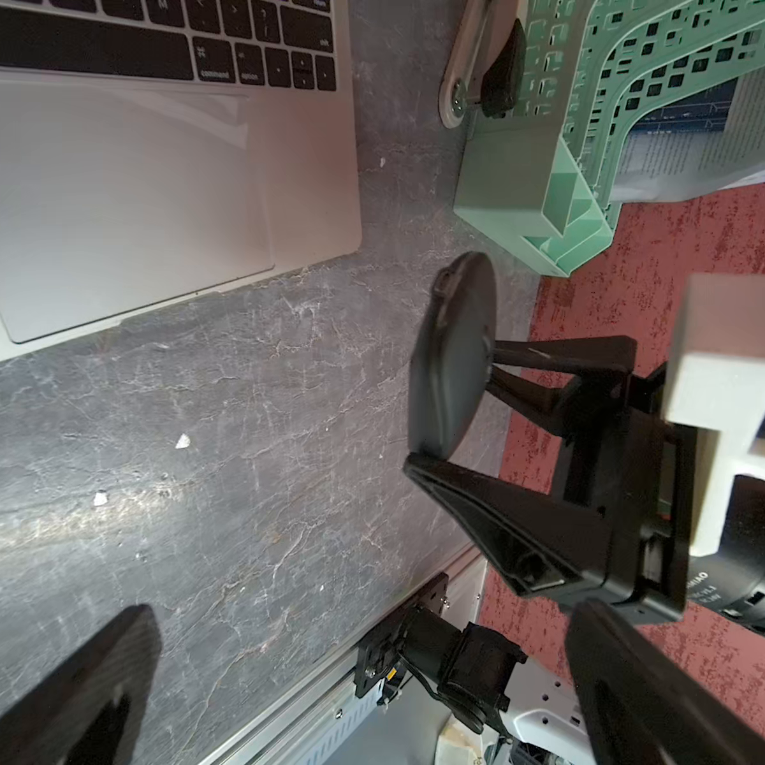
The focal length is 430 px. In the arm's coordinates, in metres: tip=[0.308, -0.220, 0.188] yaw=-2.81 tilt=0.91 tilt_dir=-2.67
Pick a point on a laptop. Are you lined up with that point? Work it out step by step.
Laptop: pixel (30, 168)
Where the gripper would land if lowered vertically: (59, 409)
Offset right in the image ≈ 0.008 m (measured parallel to the ground, though from here the point appears left of the landing spot)
Offset up in the image ≈ 0.094 m
Image right, in the arm's axes = (cos(yaw), sin(yaw)) = (cos(-2.81), sin(-2.81)) = (-0.946, -0.326)
Image up, in the arm's axes = (-sin(yaw), cos(yaw)) = (0.326, -0.946)
Move = offset right × image right + offset up × image up = 0.008 × (-0.946, -0.326) + 0.094 × (0.326, -0.946) = (0.023, -0.092) m
Goal = tip + move = (0.308, -0.220) + (0.023, -0.092) = (0.331, -0.312) m
Distance to move = √(0.023² + (-0.092)²) = 0.095 m
Lined up (within 0.02 m)? 0.095 ≥ 0.02, so no
